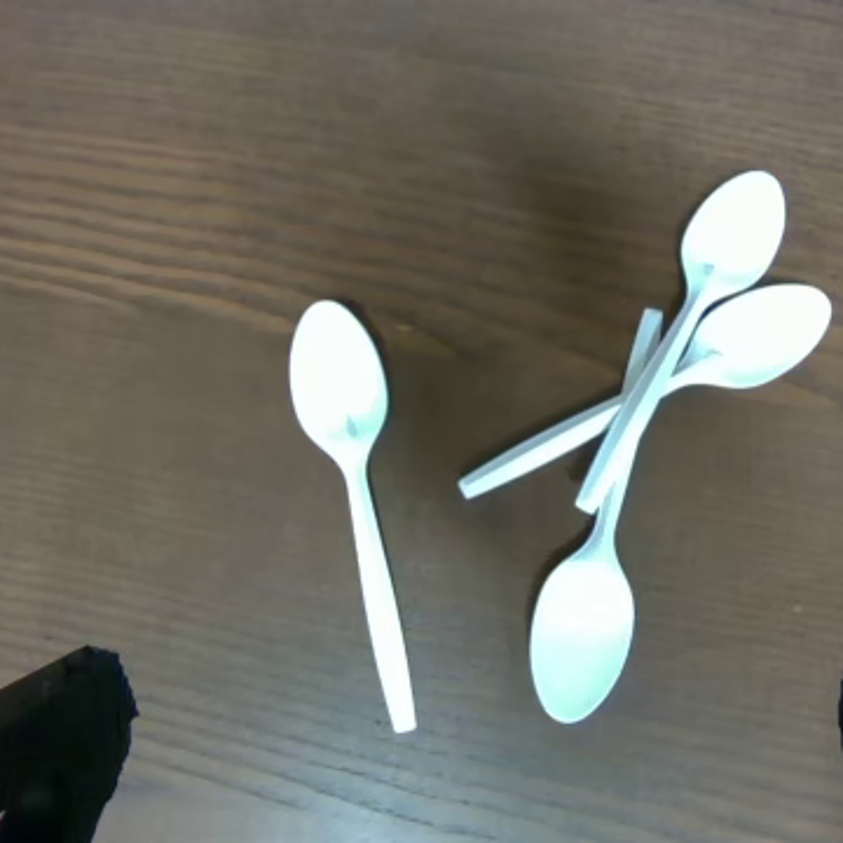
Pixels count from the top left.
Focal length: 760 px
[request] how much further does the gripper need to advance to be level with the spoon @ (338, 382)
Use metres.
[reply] 0.208 metres
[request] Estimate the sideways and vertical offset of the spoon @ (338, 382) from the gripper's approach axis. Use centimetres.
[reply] left: 5.4 centimetres and down: 4.6 centimetres
